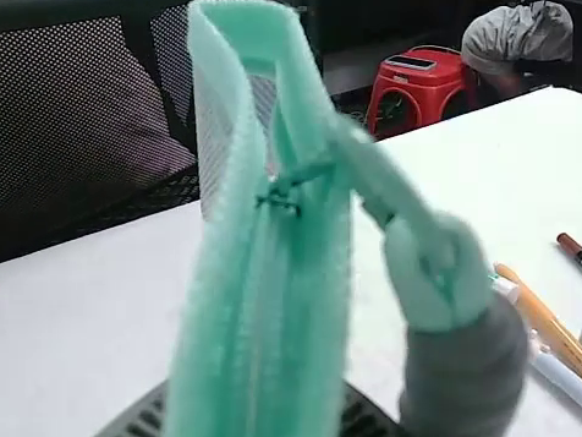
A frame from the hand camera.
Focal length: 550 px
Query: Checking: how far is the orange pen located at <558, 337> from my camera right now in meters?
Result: About 0.34 metres.
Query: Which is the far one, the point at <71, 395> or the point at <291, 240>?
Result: The point at <71, 395>.
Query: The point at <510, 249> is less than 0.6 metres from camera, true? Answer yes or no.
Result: Yes.
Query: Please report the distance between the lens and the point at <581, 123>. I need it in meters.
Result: About 0.60 metres.
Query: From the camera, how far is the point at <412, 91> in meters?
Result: About 1.95 metres.
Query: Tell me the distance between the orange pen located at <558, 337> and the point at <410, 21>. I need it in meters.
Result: About 2.25 metres.
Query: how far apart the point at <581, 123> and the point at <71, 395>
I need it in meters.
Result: About 0.56 metres.
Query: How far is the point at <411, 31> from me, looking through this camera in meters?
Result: About 2.40 metres.
